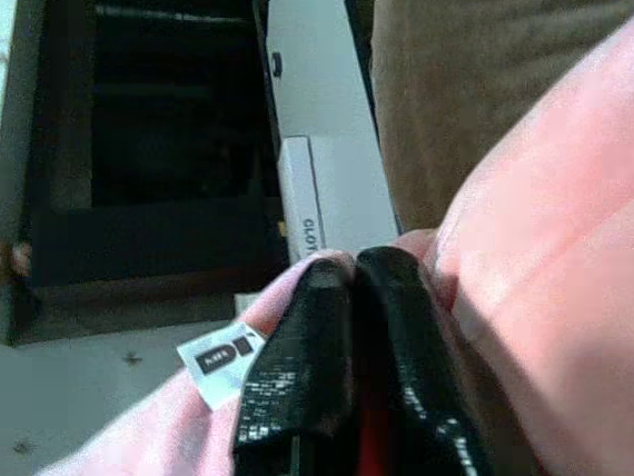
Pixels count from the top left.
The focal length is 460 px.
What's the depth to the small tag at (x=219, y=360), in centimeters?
10.9 cm.
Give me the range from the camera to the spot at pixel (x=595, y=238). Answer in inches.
It's 2.6 in away.
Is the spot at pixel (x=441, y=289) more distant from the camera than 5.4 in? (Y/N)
N
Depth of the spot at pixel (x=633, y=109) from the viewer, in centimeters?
It's roughly 7.0 cm from the lens.
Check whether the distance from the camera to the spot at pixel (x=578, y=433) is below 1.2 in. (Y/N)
N
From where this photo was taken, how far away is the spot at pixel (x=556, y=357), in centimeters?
Somewhere near 6.4 cm.
